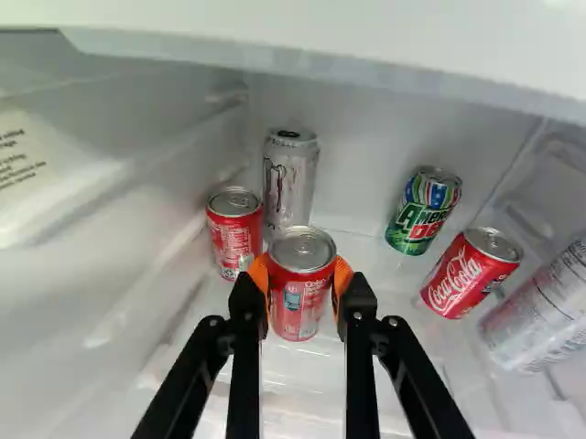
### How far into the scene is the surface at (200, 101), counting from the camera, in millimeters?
195 mm

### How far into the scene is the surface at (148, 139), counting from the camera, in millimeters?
147 mm

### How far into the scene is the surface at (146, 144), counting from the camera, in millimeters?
146 mm

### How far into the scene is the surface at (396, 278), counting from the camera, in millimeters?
317 mm

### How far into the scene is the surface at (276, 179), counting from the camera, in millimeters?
244 mm

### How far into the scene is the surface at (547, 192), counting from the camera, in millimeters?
250 mm

